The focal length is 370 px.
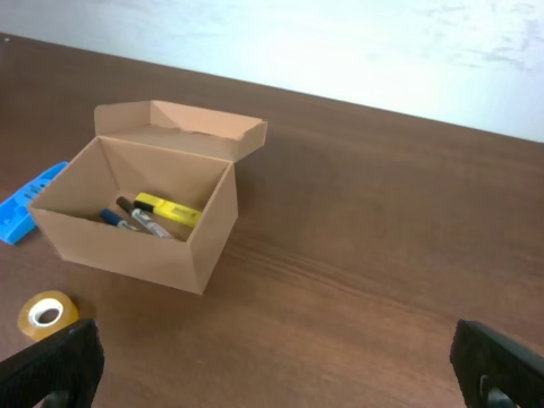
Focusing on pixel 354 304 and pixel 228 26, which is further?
pixel 228 26

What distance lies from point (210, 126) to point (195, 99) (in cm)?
18.5

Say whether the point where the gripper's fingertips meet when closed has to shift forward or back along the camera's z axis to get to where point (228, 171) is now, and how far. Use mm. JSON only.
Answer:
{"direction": "forward", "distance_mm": 347}

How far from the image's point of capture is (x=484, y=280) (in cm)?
45.5

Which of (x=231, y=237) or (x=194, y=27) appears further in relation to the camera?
(x=194, y=27)

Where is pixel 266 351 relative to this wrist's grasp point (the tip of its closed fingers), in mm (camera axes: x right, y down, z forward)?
(-7, 125, 301)

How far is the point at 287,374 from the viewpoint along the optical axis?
1.246 feet

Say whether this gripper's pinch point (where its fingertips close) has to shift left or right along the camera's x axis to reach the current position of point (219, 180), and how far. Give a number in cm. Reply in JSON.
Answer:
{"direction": "left", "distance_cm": 6.9}

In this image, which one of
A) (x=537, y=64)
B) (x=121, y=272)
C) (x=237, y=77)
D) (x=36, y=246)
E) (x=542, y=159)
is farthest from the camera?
(x=237, y=77)

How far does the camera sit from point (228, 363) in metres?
0.388

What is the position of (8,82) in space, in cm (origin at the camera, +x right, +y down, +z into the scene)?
(-55.3, -25.6, 77.7)

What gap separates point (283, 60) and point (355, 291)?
48.5 centimetres

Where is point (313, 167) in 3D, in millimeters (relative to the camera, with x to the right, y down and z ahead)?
(68, -60, 598)

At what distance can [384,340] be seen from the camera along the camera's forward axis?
1.325ft

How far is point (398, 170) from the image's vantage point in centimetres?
59.5

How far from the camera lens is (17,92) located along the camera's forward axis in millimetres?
750

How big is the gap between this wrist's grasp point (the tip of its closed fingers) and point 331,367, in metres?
0.326

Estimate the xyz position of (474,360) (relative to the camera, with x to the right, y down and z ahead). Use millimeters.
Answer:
(48, 37, 85)

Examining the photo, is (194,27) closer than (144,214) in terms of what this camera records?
No

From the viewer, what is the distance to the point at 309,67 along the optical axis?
715 millimetres

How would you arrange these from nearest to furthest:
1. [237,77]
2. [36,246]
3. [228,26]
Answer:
1. [36,246]
2. [228,26]
3. [237,77]

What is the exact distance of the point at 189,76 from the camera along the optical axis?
0.800m

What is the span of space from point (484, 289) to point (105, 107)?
1.786ft

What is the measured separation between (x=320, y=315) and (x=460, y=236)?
0.236 m

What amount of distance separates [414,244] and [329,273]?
0.129 m

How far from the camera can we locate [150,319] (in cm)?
42.2

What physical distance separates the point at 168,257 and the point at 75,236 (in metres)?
0.115
